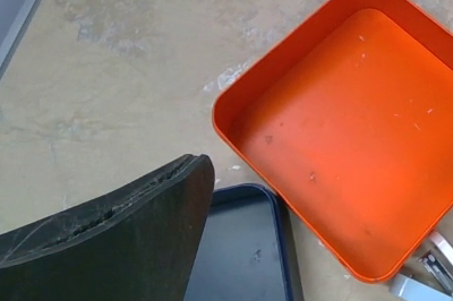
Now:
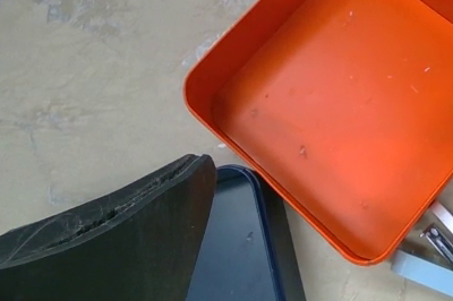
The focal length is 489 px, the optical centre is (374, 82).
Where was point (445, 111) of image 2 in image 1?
[444, 149]
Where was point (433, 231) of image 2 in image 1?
[430, 257]
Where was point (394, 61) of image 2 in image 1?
[400, 101]
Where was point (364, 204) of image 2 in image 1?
[366, 230]
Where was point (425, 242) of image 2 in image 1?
[421, 268]
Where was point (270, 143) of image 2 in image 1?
[282, 167]
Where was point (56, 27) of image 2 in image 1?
[85, 46]
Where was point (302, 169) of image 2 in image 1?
[311, 194]
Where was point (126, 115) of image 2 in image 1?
[146, 133]
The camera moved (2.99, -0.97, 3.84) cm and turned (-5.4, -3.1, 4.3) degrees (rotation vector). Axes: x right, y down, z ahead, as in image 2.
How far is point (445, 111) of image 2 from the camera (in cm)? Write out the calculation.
Same point in image 1: (444, 149)
Lens distortion: small
Corrected for the turn = (444, 149) rotated by (5.4, 3.1, -4.3) degrees = (474, 97)
Disparity in x = 474 - 445 = 29 px
Pixels from centre = 474 - 374 = 100 px
Depth = (focal length * move right - pixels from centre * move ahead) / disparity = (489 * 2.99 - 100 * 3.84) / 29 = (1462.11 - 384) / 29 = 1078.11 / 29 = 37.2 cm
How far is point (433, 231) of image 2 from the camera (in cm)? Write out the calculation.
Same point in image 1: (430, 257)
Lens distortion: small
Corrected for the turn = (430, 257) rotated by (5.4, 3.1, -4.3) degrees = (466, 202)
Disparity in x = 466 - 433 = 33 px
Pixels from centre = 466 - 374 = 92 px
Depth = (focal length * move right - pixels from centre * move ahead) / disparity = (489 * 2.99 - 92 * 3.84) / 33 = (1462.11 - 353.28) / 33 = 1108.83 / 33 = 33.6 cm
